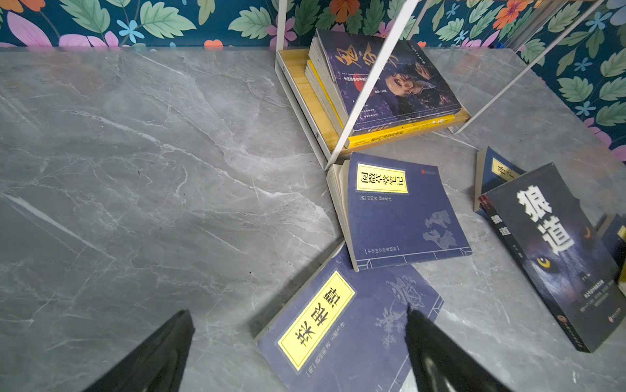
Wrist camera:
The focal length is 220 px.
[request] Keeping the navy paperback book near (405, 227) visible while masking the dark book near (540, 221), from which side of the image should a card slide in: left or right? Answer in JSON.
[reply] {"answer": "right"}
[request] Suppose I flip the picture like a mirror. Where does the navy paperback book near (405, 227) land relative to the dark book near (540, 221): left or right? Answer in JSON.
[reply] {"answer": "right"}
